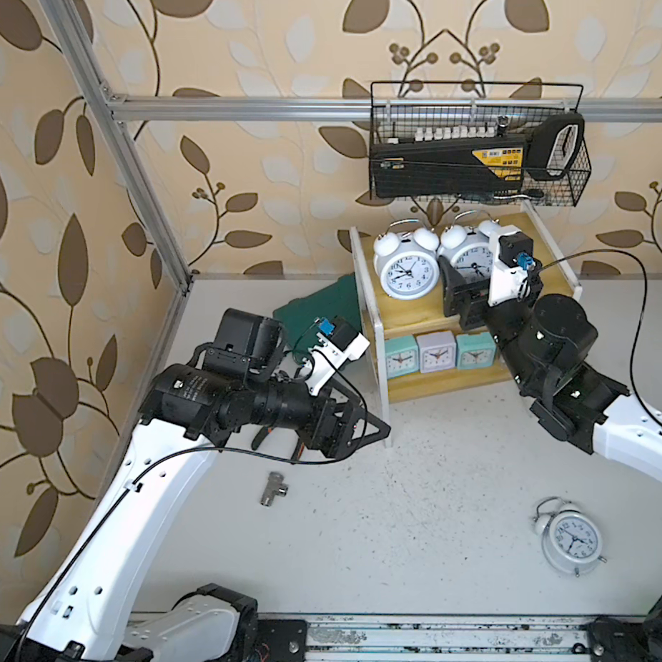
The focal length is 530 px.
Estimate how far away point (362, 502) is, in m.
0.901
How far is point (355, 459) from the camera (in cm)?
94.5
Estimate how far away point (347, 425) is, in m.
0.587
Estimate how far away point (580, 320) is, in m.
0.538
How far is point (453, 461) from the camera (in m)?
0.945
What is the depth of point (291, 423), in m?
0.591
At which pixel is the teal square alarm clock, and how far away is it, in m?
(400, 352), 0.837 m
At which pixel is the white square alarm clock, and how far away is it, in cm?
(436, 351), 84.7 cm
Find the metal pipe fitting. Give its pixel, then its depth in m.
(276, 485), 0.898 m
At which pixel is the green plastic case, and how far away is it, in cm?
(295, 319), 111.0 cm
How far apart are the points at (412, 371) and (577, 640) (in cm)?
46.2
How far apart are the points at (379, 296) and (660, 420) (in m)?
0.370
